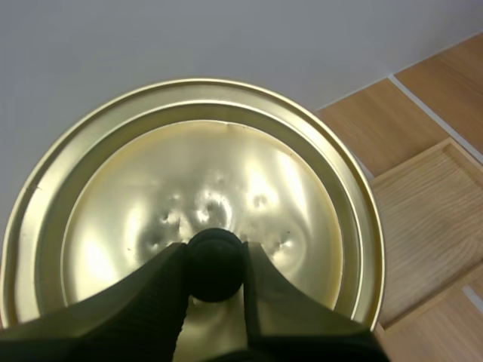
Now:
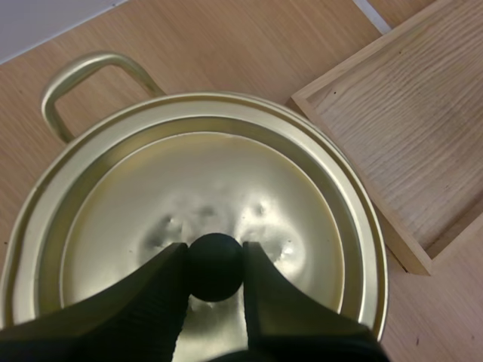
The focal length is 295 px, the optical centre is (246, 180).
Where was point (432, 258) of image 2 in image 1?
[385, 329]
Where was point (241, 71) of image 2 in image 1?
hidden
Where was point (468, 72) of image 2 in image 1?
[425, 208]
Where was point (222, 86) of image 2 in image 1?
hidden
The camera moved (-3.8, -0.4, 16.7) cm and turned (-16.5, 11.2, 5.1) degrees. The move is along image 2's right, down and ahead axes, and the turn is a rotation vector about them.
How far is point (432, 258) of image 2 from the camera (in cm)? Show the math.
In image 1: (385, 329)
Lens distortion: small
Corrected for the turn = (385, 329) rotated by (16.5, -11.2, -5.1) degrees = (318, 219)
Disparity in x = 318 - 432 = -114 px
Pixels from centre = 318 - 246 = 72 px
Depth = (focal length * move right - pixels from centre * move ahead) / disparity = (295 * (-3.8) - 72 * 16.7) / (-114) = (-1121 - 1202.4) / (-114) = -2323.4 / (-114) = 20.4 cm
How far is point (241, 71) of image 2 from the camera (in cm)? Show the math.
In image 1: hidden, so can't triangulate
Estimated depth ~ 23.8 cm
